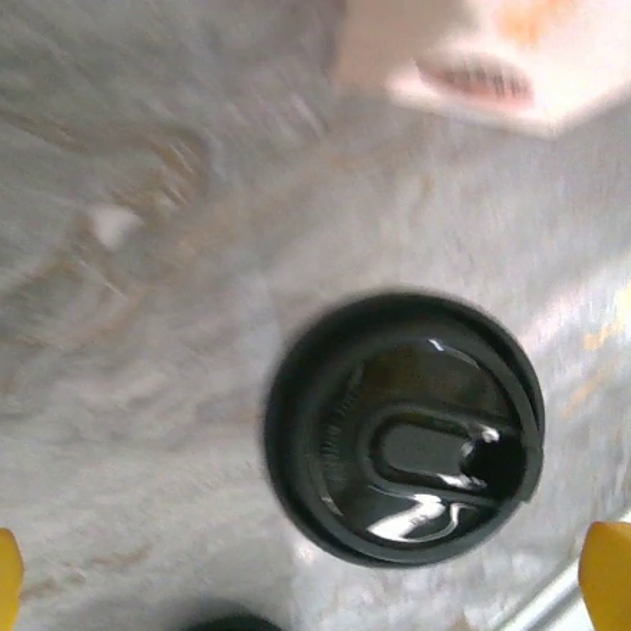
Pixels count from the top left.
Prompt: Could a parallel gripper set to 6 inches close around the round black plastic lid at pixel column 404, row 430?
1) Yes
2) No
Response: 1

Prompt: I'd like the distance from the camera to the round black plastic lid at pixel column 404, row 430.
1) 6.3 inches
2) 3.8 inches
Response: 1

